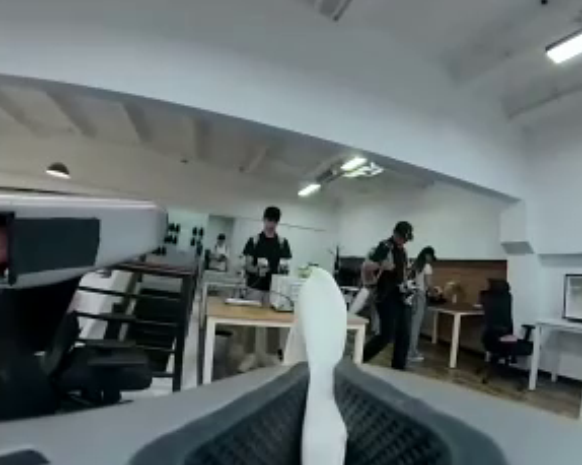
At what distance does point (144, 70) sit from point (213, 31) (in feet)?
1.903

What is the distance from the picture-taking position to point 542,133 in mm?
2695

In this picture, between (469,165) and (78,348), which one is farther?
(469,165)

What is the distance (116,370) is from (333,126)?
202.1cm

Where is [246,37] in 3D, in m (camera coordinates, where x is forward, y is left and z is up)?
(2.044, 0.368, 1.451)

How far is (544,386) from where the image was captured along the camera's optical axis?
230.2cm

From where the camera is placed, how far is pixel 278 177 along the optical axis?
608.1 cm

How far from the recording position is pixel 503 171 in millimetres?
2773

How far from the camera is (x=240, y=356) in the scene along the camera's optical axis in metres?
2.952

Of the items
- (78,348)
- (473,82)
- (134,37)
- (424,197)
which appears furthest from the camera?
(424,197)

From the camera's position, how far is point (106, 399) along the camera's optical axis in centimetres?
106.2

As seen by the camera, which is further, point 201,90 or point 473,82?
point 473,82

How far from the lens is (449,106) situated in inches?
101.31

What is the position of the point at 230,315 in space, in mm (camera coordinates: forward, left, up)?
(1897, 383, -520)

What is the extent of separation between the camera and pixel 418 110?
2.462 meters

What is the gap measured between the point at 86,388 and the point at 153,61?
1973 millimetres

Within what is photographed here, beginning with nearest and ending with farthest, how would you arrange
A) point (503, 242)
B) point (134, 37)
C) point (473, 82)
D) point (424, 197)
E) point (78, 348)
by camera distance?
point (78, 348)
point (134, 37)
point (473, 82)
point (503, 242)
point (424, 197)

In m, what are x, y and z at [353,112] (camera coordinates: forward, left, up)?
(2.274, -0.488, 0.953)

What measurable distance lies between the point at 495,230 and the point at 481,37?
2357mm

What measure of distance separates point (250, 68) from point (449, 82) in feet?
6.527

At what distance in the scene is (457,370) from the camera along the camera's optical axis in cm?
300.3

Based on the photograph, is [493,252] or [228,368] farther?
[493,252]

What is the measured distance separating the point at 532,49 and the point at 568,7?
53.3 centimetres
